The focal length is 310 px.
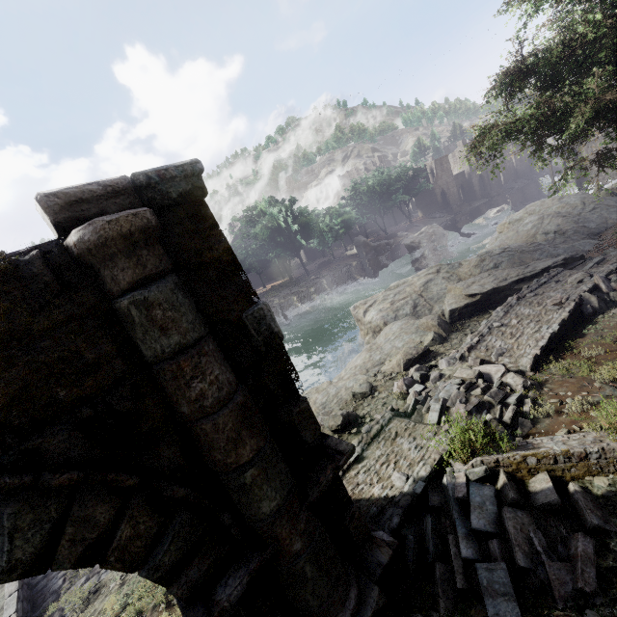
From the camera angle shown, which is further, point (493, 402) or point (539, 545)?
point (493, 402)

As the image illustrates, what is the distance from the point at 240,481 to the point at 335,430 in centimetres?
649

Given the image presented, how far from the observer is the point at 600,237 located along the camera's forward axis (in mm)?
16578

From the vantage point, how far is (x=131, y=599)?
6.53m

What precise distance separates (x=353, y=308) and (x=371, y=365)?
695cm

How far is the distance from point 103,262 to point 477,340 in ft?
32.2

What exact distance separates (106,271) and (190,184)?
3.86 feet

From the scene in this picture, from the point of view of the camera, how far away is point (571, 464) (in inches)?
186

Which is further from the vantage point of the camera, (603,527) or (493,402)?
(493,402)

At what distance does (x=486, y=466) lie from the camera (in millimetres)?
5102

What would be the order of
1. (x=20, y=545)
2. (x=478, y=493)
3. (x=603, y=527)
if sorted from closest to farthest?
(x=20, y=545) < (x=603, y=527) < (x=478, y=493)

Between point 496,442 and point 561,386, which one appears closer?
point 496,442

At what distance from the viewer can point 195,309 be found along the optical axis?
2.89m

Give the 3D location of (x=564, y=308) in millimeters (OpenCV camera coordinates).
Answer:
(7688, -14, 9266)

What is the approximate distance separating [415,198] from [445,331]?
6278 cm

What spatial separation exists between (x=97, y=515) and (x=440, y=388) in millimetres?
7420

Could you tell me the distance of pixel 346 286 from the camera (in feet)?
125

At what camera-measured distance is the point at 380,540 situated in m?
4.42

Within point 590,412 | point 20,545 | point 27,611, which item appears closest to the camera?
point 20,545

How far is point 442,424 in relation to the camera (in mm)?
6730

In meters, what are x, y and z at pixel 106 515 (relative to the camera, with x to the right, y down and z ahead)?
(-1.64, 1.68, 2.51)

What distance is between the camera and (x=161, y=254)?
2674mm

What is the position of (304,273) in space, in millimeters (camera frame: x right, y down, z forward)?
(-689, -5585, 48969)
